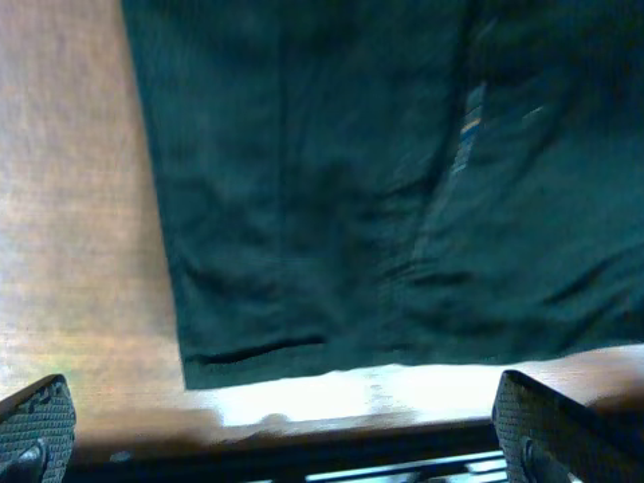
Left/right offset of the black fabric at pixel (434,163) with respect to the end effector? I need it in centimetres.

5.6cm right

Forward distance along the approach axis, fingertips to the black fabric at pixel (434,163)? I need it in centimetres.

About 9.1cm

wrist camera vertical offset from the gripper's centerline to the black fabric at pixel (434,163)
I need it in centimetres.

2.7cm up

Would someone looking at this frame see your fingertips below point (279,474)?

No

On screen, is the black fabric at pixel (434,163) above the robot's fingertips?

Yes

